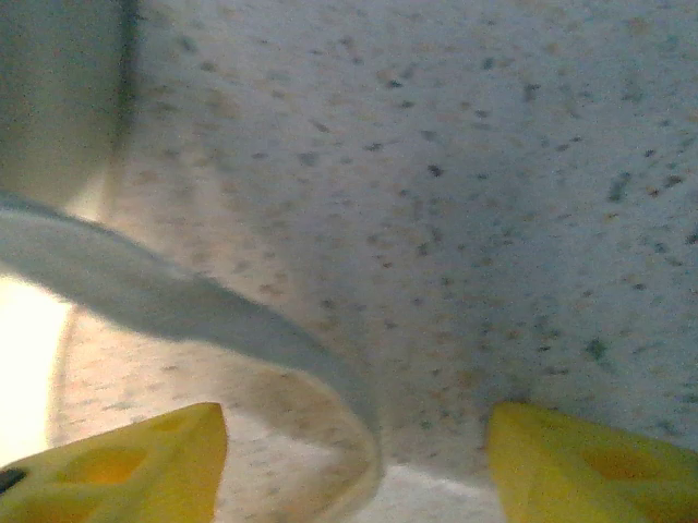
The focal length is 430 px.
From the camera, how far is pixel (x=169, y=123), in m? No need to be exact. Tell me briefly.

Along the camera's viewing axis, pixel (x=169, y=123) is 0.10 metres out.

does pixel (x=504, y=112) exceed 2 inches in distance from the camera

Yes.

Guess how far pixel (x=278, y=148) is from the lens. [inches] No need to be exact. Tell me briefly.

Pixel (x=278, y=148) appears at a camera distance of 4 inches.

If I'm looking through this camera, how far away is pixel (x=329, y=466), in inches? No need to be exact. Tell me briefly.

The estimated depth of pixel (x=329, y=466) from the camera is 4 inches.

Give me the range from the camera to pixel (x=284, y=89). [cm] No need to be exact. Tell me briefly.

In this image, the depth of pixel (x=284, y=89) is roughly 9 centimetres.

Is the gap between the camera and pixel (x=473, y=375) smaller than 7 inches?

Yes.

